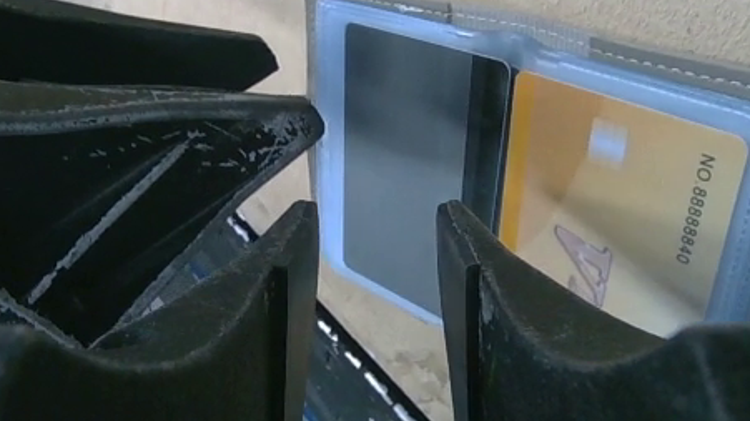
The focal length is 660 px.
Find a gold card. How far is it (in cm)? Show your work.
Position in the image: (621, 188)
Edge pixels: (503, 178), (726, 241)
Size in pixels = √((726 - 503)² + (241 - 178)²) = 232 px
True size ≈ 5.3 cm
Distance = focal length × true size / size in pixels = 660 × 5.3 / 232 = 15.1 cm
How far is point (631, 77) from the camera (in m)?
0.136
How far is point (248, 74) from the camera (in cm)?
19.8
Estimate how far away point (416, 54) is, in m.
0.178
